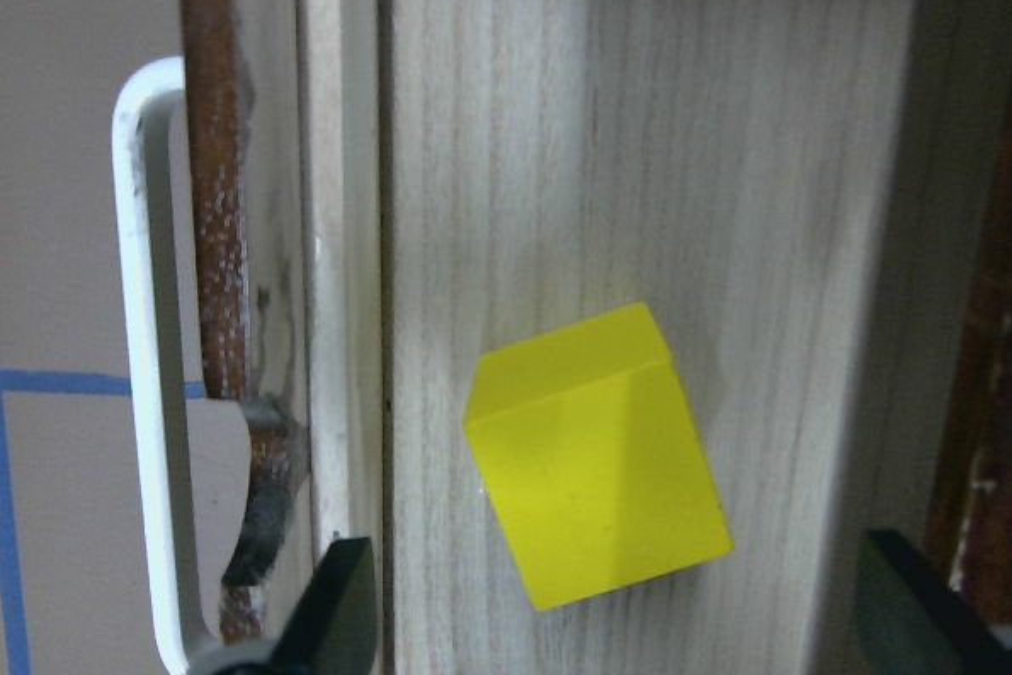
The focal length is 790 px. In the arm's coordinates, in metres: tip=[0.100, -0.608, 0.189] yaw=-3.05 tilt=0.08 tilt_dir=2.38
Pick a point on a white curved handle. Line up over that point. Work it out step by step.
White curved handle: at (148, 97)
Spot straight below the gripper: (600, 510)
Error right in the picture ~ -0.097 m
Error up in the picture ~ 0.093 m
Picture right, in the arm's axes = (cos(yaw), sin(yaw)) = (cos(-3.05), sin(-3.05)) = (-0.996, -0.091)
Picture up, in the arm's axes = (-sin(yaw), cos(yaw)) = (0.091, -0.996)
Move = error right * picture right + error up * picture up = -0.097 * (-0.996, -0.091) + 0.093 * (0.091, -0.996) = (0.105, -0.084) m
Goal = tip + move = (0.100, -0.608) + (0.105, -0.084) = (0.205, -0.692) m
Length of the move = sqrt(0.105**2 + (-0.084)**2) = 0.134 m
Lined up already (within 0.02 m)? 0.134 >= 0.02, so no
